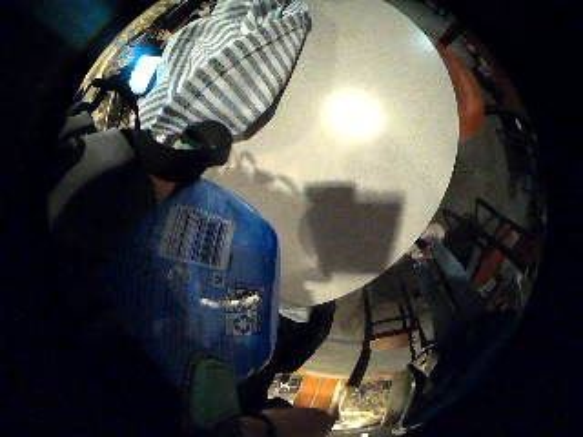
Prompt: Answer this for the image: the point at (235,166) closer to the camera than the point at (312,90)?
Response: no

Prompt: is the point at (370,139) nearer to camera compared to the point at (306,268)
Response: yes

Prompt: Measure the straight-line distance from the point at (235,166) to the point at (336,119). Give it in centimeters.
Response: about 11 cm

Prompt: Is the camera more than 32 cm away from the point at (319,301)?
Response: no

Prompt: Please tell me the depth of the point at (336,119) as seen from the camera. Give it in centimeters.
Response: about 10 cm

